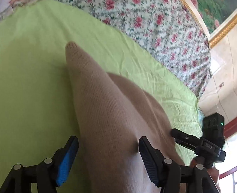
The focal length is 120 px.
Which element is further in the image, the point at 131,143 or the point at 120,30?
the point at 120,30

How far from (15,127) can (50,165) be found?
3.51 inches

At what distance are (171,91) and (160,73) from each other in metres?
0.102

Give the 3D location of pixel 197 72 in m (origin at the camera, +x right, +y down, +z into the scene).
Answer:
(0.592, -0.194, 0.706)

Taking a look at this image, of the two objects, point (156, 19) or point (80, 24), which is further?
point (156, 19)

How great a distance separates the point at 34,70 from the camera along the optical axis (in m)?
0.161

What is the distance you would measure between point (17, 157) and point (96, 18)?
1.558 ft

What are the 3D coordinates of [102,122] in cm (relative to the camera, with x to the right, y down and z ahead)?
(-1.7, 2.8, 12.2)

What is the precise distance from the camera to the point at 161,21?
16.22 inches

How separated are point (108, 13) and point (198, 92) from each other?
35.40 inches

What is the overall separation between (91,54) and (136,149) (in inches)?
10.35

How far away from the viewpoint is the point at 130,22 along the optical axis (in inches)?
16.31

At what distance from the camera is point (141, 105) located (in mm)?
224

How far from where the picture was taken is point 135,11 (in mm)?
375

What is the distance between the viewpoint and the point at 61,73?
0.656ft

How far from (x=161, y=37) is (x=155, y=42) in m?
0.042

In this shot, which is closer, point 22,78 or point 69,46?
point 22,78

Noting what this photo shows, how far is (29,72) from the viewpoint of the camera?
152 millimetres

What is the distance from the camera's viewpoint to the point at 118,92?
159mm

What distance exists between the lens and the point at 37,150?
0.103m

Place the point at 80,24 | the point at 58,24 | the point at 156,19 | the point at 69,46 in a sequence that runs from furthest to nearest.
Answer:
1. the point at 156,19
2. the point at 80,24
3. the point at 58,24
4. the point at 69,46

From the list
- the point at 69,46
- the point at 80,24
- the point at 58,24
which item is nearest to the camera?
the point at 69,46

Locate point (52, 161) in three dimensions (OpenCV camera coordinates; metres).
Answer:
(-0.047, 0.045, 0.063)
